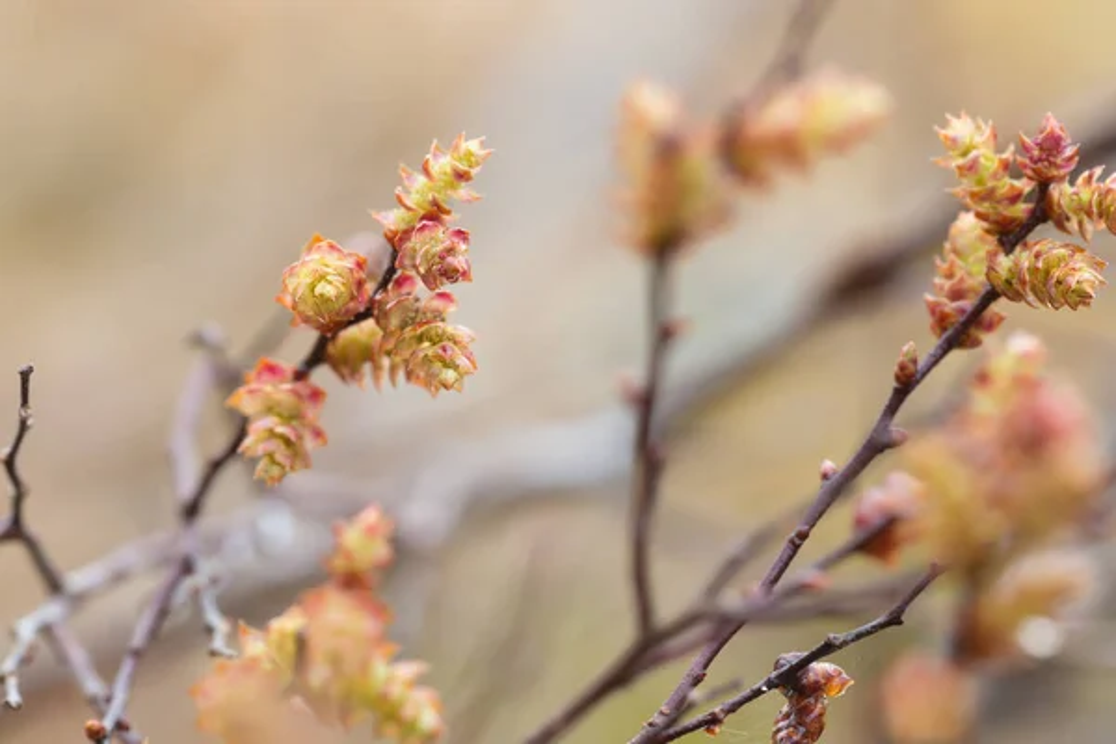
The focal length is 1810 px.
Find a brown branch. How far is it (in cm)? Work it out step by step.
Position in the image: (841, 480)
Endpoints: (640, 743), (1042, 185)
Apparent size = √((1042 − 640)² + (743 − 185)²) = 688 px
True size ≈ 4.1 cm
Depth = focal length × true size ÷ apparent size = 1810 × 4.1 ÷ 688 = 10.8 cm
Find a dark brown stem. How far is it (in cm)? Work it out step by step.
Position in the image: (650, 441)
Endpoints: (638, 635), (661, 252)
Apparent size = √((661 − 638)² + (635 − 252)²) = 384 px
True size ≈ 3.0 cm
Depth = focal length × true size ÷ apparent size = 1810 × 3.0 ÷ 384 = 14.1 cm
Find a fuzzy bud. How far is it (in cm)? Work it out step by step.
Position in the image: (668, 173)
Endpoints: (648, 82), (683, 244)
Apparent size = √((683 − 648)² + (244 − 82)²) = 166 px
True size ≈ 1.5 cm
Depth = focal length × true size ÷ apparent size = 1810 × 1.5 ÷ 166 = 16.4 cm
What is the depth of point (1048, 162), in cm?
10.5
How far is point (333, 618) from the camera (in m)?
0.109
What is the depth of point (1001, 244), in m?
0.107
